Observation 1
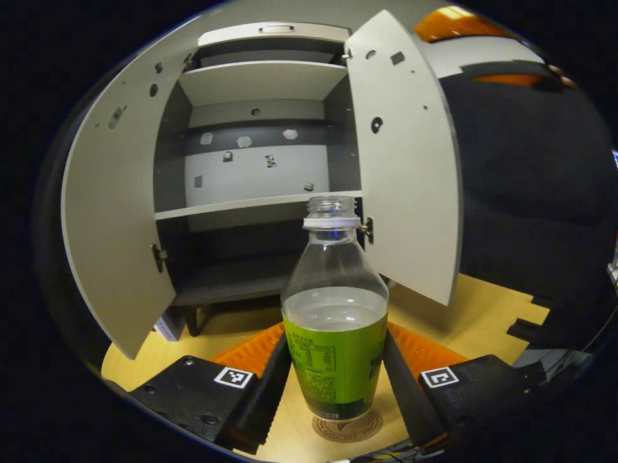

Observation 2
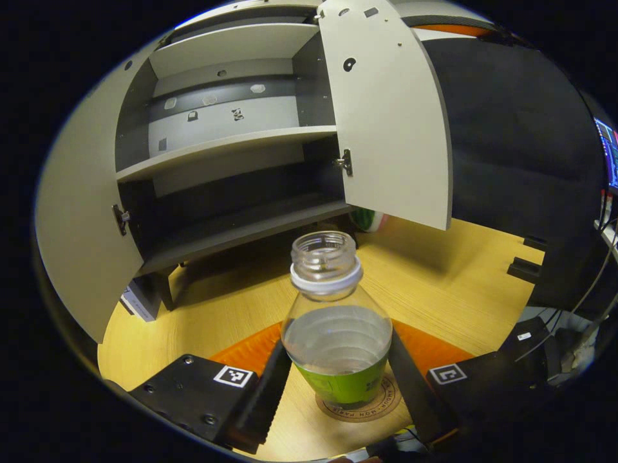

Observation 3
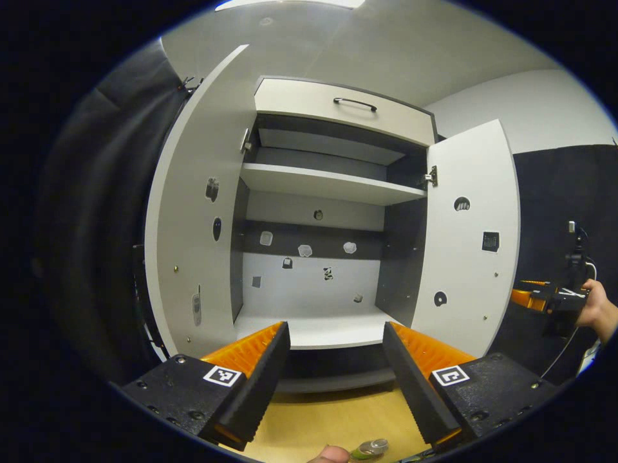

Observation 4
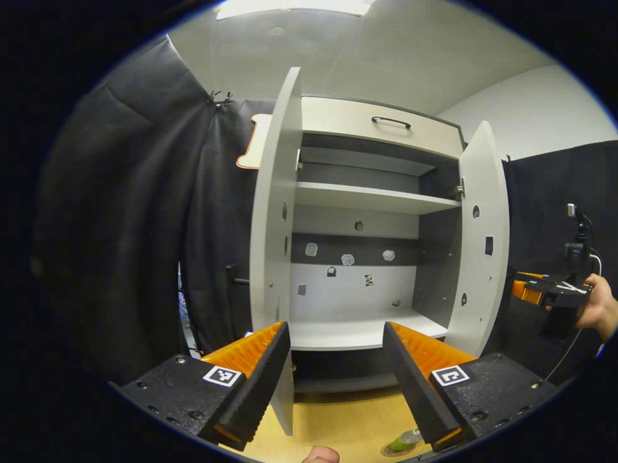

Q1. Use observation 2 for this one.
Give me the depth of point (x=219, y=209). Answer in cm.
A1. 54.8 centimetres

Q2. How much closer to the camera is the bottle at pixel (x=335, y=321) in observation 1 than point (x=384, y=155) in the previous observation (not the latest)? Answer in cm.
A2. 51.9 centimetres

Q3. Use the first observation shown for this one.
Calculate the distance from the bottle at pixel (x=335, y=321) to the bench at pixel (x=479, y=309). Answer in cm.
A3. 46.6 centimetres

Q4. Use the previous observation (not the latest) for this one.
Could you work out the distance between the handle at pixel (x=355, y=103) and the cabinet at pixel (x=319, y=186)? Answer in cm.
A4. 27.5 centimetres

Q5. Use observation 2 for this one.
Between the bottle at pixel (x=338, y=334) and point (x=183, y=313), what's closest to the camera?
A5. the bottle at pixel (x=338, y=334)

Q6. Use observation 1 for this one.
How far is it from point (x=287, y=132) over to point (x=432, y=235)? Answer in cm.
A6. 59.2 centimetres

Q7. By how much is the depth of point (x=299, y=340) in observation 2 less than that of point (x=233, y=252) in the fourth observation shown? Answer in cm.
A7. 65.8 centimetres

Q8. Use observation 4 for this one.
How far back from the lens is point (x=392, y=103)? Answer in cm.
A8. 162.6 centimetres

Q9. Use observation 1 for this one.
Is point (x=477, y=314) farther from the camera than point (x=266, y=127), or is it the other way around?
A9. point (x=266, y=127)

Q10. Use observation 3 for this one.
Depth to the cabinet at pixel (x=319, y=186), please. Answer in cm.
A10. 52.4 centimetres

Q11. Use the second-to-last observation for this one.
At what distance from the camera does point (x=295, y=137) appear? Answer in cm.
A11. 55.8 centimetres

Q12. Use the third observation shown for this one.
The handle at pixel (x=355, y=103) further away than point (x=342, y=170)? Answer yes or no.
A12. no

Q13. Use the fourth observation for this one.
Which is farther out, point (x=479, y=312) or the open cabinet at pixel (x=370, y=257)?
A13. the open cabinet at pixel (x=370, y=257)

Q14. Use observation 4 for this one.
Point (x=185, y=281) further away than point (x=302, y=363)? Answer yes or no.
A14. yes

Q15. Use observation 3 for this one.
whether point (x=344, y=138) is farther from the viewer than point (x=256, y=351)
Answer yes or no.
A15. yes

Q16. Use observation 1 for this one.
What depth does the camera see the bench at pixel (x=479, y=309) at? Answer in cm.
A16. 31.8 centimetres

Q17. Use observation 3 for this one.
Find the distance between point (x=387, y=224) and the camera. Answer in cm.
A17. 69.0 centimetres

